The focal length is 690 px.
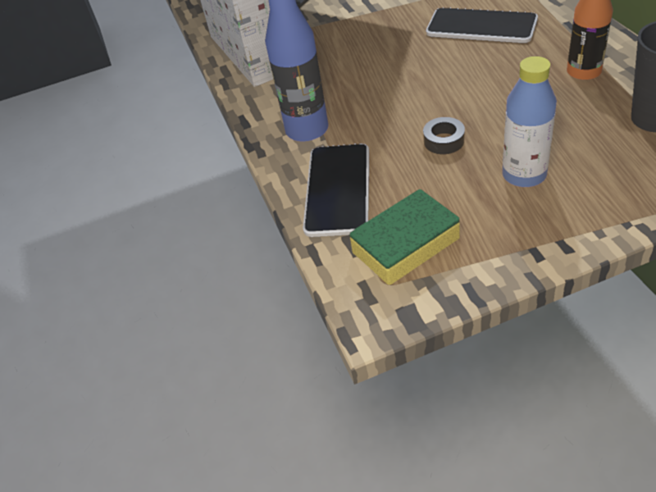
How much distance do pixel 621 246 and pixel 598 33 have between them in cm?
31.3

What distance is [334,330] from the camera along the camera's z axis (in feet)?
2.304

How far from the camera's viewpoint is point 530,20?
103.0 cm

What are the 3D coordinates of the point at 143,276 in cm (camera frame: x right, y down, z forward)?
(-49.5, 8.3, 184.8)

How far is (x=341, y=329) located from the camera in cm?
70.2

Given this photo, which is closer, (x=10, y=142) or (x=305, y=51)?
(x=305, y=51)

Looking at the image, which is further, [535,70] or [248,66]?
[248,66]

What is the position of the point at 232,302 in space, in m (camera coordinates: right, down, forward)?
(-0.242, 0.145, 1.744)

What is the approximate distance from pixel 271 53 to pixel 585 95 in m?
0.414

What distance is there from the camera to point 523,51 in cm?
99.2

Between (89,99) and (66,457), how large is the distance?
142.0 centimetres

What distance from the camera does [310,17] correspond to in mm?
1141

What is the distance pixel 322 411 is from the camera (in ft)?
4.923

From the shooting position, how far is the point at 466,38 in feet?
3.380

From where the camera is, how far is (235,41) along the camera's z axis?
3.291 ft

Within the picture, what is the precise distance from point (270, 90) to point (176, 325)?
87.6 centimetres
